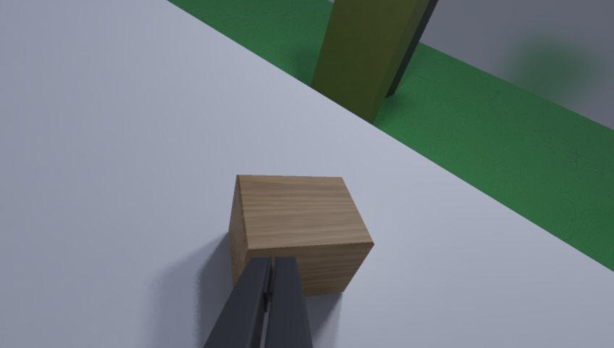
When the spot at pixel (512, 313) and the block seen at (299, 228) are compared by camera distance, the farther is the spot at pixel (512, 313).
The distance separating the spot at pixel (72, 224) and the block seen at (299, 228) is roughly 5.0 inches.
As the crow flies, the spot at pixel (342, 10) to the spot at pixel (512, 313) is 58.1 inches.
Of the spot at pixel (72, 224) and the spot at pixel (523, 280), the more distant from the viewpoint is the spot at pixel (523, 280).
